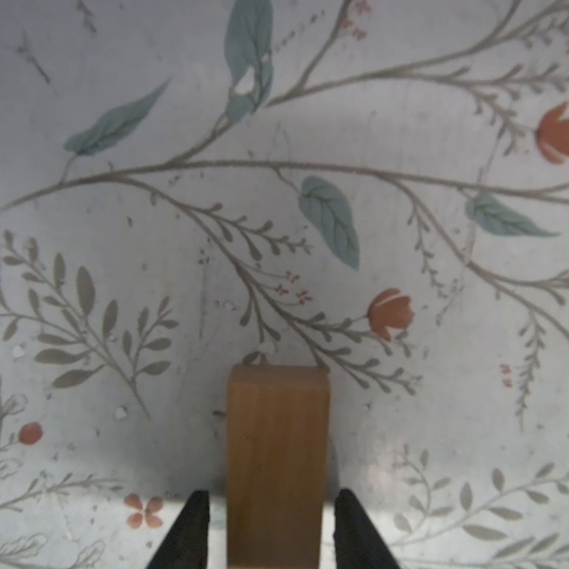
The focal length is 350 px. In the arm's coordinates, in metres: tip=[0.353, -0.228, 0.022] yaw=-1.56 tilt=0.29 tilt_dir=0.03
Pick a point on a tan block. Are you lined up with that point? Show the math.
Tan block: pixel (274, 431)
Going straight down, the gripper lands at: (269, 507)
Offset right in the image ≈ 0.001 m
Offset up in the image ≈ 0.026 m
Image right, in the arm's axes = (cos(yaw), sin(yaw)) = (cos(-1.56), sin(-1.56)) = (0.011, -1.000)
Image up, in the arm's axes = (-sin(yaw), cos(yaw)) = (1.000, 0.011)
Move = offset right * image right + offset up * image up = 0.001 * (0.011, -1.000) + 0.026 * (1.000, 0.011) = (0.026, -0.001) m
New position = tip + move = (0.353, -0.228) + (0.026, -0.001) = (0.379, -0.229) m
Distance to move = sqrt(0.026^2 + (-0.001)^2) = 0.026 m
Lined up (within 0.02 m)? 0.026 >= 0.02, so no
